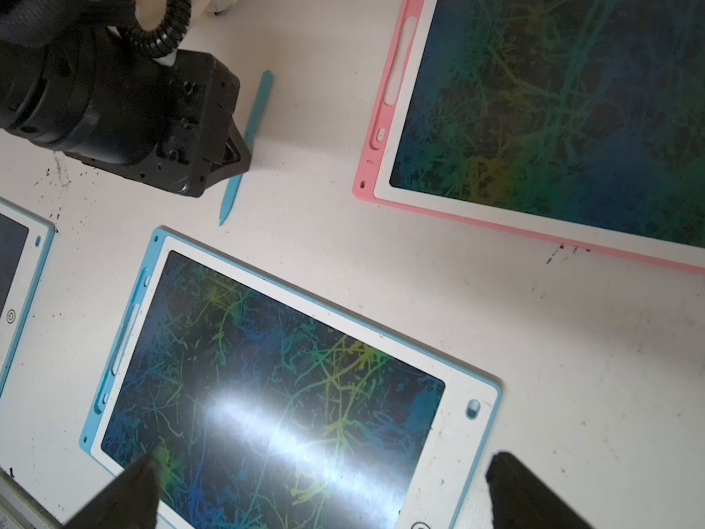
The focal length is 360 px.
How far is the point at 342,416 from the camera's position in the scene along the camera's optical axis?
234mm

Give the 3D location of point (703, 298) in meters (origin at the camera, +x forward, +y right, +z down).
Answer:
(0.203, 0.176, 0.017)

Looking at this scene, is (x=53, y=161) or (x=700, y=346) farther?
(x=53, y=161)

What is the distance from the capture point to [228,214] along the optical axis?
0.906 ft

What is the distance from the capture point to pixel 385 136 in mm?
254

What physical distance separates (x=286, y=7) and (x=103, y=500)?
0.321 meters

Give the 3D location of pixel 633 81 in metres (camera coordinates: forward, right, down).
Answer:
(0.220, 0.153, -0.094)

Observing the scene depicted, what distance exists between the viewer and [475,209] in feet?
0.758

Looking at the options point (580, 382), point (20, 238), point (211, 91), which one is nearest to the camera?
point (211, 91)

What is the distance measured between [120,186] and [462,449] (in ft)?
1.090

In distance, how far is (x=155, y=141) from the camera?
193 mm

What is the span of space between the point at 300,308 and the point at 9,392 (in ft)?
1.031

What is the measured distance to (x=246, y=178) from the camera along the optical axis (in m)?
0.276

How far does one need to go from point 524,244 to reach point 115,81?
0.236 m

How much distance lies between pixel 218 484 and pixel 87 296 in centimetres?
19.4

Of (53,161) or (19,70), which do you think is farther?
(53,161)

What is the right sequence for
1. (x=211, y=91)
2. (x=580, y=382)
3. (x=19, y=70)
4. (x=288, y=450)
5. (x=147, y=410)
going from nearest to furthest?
(x=19, y=70) → (x=211, y=91) → (x=580, y=382) → (x=288, y=450) → (x=147, y=410)

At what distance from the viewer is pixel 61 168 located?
12.87 inches

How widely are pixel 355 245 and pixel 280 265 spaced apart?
0.189 feet

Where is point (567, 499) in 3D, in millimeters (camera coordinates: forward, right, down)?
(202, 112, 117)

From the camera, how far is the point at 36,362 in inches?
12.08

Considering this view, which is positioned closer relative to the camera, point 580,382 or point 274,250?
point 580,382

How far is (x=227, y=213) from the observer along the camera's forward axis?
0.276 metres
